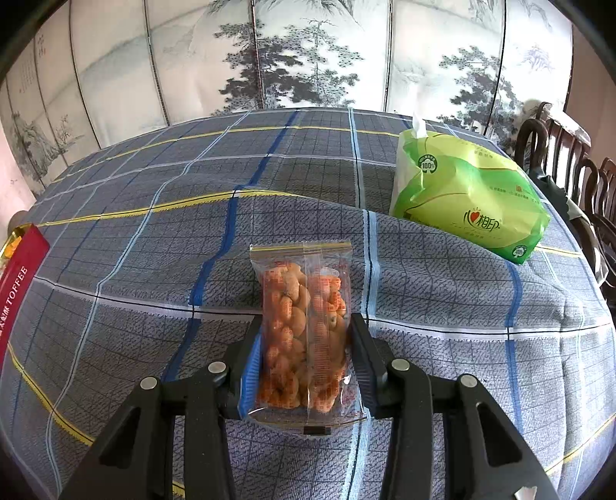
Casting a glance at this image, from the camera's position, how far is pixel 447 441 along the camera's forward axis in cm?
5.1

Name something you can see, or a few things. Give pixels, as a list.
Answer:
- tin (15,277)

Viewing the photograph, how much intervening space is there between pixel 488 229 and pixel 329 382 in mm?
149

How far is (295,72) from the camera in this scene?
67.6 cm

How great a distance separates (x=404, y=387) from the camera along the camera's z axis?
0.064 m

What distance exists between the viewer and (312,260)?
129mm

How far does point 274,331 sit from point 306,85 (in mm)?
931

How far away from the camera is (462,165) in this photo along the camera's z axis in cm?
13.4

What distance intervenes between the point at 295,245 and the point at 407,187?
8.8cm

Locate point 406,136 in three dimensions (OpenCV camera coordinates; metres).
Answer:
(0.085, -0.106, 0.169)

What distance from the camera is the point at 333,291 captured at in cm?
11.7

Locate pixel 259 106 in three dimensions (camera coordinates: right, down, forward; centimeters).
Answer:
(-18.9, -61.6, 78.4)

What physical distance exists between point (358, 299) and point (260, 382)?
7.0cm

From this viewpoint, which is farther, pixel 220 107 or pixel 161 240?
pixel 220 107

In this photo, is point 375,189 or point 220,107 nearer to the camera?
point 375,189

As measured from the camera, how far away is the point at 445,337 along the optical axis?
4.53 inches

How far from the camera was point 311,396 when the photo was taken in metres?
0.096

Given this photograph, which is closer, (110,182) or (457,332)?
(457,332)
